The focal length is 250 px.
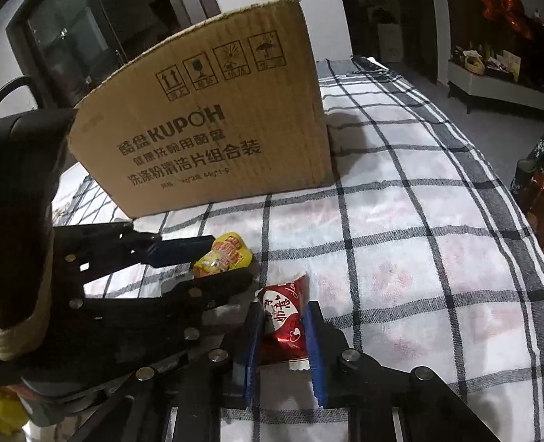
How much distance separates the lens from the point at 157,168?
0.195m

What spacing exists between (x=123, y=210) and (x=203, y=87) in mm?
184

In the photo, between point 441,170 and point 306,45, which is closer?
point 306,45

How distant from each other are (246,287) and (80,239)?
0.369ft

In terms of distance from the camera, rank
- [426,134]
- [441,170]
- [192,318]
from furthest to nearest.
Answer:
[426,134]
[441,170]
[192,318]

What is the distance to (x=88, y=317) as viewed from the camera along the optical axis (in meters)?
0.074

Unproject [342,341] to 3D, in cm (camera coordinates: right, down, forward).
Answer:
(2.7, 4.6, 8.4)

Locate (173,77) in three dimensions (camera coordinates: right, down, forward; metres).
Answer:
(-0.064, -0.094, 0.130)

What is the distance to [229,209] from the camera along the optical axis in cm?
21.9

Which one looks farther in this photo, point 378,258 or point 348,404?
point 378,258

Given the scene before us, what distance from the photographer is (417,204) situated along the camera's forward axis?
0.164 metres

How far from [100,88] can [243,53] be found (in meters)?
0.110

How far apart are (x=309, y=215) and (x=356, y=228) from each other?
0.038 m

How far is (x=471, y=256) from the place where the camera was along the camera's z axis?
12.3 centimetres

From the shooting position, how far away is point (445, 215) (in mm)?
150

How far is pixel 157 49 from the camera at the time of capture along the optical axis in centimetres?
11.3

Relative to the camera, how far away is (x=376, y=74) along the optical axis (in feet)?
1.197

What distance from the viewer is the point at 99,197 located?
356 millimetres

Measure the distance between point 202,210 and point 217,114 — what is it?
103 mm

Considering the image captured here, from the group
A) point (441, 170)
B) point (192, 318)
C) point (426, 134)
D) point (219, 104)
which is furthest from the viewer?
point (426, 134)

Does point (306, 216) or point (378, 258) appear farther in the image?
point (306, 216)

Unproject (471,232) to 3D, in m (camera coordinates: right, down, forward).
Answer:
(0.143, 0.005, 0.134)

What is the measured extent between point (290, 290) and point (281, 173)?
3.94 inches
